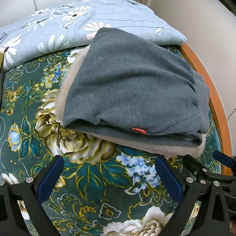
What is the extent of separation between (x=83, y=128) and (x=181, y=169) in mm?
265

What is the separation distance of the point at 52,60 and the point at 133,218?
0.52 m

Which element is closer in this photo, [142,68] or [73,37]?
[142,68]

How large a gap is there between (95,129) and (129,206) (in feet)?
0.65

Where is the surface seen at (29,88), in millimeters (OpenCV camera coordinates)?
(-269, -97, 257)

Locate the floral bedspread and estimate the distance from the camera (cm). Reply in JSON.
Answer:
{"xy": [91, 178], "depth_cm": 21.1}

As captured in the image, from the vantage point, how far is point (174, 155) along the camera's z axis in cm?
20.6

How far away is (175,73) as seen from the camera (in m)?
0.18

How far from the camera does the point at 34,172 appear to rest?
192 millimetres

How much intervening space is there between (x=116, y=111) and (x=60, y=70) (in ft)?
0.85

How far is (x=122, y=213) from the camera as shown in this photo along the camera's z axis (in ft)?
0.62

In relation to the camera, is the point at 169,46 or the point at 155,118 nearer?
the point at 155,118

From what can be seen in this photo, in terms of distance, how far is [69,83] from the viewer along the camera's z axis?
0.17 metres

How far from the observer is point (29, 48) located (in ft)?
0.84

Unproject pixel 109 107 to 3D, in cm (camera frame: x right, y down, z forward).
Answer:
(-1.1, -1.4, 14.9)

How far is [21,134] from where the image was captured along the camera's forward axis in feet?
0.70

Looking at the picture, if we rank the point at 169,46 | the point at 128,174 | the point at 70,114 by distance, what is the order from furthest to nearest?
the point at 169,46 → the point at 128,174 → the point at 70,114

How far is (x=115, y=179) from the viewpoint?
217 millimetres
